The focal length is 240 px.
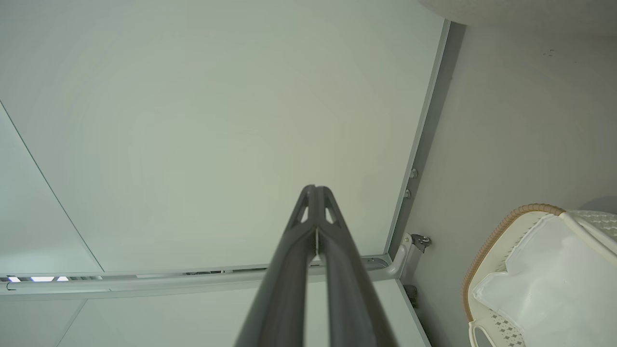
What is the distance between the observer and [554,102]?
417mm

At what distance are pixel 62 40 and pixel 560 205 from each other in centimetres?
110.5

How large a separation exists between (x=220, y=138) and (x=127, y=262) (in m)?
0.666

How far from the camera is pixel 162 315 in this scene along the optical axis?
2.491 feet

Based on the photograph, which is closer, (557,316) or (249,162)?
(557,316)

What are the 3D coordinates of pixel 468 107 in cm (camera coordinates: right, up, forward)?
(43.0, 17.7, 62.7)

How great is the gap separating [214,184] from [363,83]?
54.7 centimetres

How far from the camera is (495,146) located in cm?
55.0

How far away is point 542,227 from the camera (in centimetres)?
35.8

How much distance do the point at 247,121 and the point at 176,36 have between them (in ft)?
0.846

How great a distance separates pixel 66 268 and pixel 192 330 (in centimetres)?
58.5

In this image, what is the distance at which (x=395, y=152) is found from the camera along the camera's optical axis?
2.541 feet

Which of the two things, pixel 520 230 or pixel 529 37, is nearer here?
pixel 520 230

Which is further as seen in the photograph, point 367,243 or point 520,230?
point 367,243

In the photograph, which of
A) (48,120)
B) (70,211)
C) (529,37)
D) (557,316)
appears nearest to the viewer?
(557,316)

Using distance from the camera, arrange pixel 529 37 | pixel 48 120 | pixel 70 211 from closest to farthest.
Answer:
pixel 529 37
pixel 48 120
pixel 70 211

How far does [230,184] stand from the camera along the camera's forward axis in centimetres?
76.8

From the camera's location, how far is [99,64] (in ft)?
1.832

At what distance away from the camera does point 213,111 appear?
0.649 metres

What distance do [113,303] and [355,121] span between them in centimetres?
100.7

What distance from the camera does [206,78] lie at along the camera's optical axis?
1.992 ft

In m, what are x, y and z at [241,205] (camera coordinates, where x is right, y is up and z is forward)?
(-0.228, -0.110, 0.811)

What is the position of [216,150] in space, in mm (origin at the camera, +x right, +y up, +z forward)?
(-272, 68, 705)
